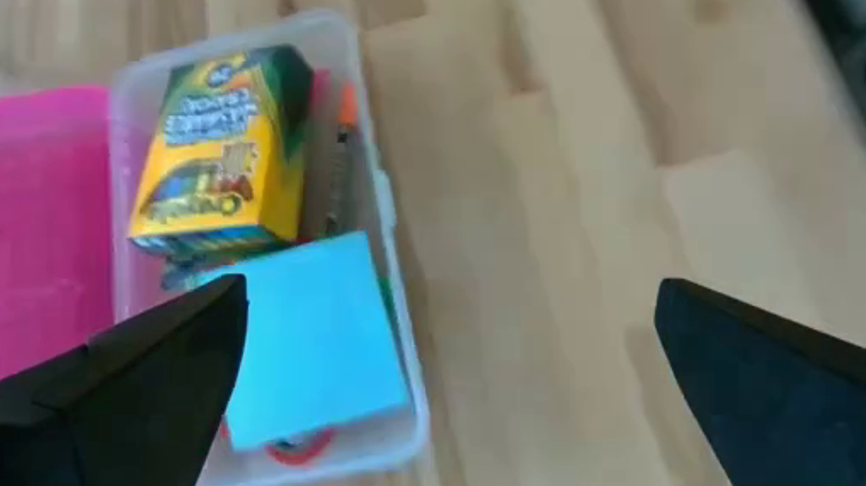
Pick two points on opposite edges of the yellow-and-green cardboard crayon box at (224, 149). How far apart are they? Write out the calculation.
True size ≈ 7.3 cm
Edges: (152, 144), (303, 156)
Apparent size = √((303 − 152)² + (156 − 144)²) = 151 px
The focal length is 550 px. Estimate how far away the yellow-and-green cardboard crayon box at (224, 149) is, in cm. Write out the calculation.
Depth = focal length × true size ÷ apparent size = 550 × 7.3 ÷ 151 = 26.6 cm
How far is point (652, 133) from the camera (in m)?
0.265
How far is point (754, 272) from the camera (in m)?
0.239
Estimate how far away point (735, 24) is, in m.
0.275
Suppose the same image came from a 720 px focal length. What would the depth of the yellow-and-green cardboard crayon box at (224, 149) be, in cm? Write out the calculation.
Depth = focal length × true size ÷ apparent size = 720 × 7.3 ÷ 151 = 34.8 cm
